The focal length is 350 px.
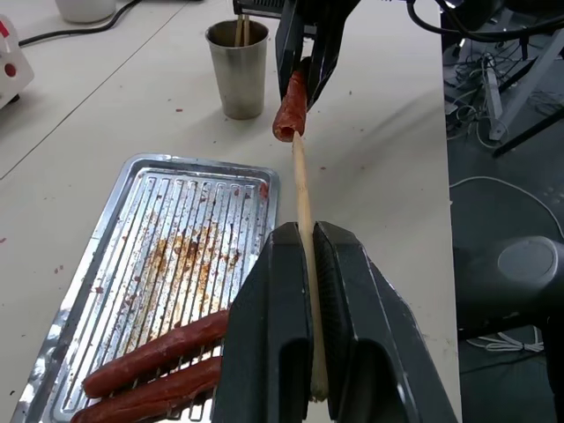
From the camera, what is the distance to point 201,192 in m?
0.309

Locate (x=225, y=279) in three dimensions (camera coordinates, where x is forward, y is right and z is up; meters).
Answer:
(0.257, -0.036, -0.048)

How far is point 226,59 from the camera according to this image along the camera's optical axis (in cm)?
32.6

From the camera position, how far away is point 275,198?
11.90 inches

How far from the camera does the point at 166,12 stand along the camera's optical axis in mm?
562

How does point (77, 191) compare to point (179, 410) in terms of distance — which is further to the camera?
point (77, 191)

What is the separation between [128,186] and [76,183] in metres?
0.052

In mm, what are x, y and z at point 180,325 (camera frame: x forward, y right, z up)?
(236, -64, -75)

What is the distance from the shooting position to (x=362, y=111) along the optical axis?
39.3cm

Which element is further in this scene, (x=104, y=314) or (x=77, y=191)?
(x=77, y=191)

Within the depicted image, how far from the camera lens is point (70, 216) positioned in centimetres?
29.5

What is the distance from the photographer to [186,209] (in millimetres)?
297

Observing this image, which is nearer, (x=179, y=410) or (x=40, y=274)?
(x=179, y=410)

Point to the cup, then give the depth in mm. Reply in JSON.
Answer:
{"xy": [236, 66], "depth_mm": 330}

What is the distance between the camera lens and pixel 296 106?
0.561 ft

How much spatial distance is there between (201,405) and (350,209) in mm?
187

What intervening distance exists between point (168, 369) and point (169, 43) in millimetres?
450

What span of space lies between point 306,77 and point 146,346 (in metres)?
0.188

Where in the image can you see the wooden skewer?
(301, 190)
